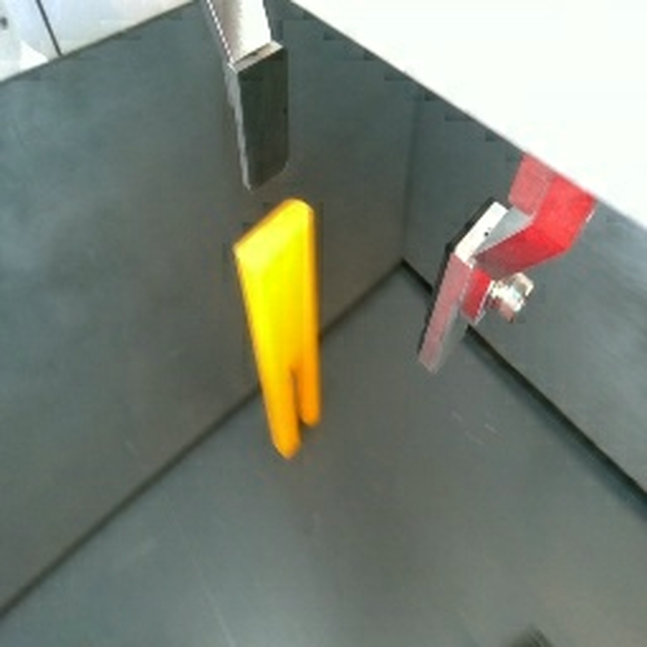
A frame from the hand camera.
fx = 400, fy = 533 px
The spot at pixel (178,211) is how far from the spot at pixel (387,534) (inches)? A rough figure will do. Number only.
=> 9
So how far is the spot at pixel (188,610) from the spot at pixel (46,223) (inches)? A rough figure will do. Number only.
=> 8
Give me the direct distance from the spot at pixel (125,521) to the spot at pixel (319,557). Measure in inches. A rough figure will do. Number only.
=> 5
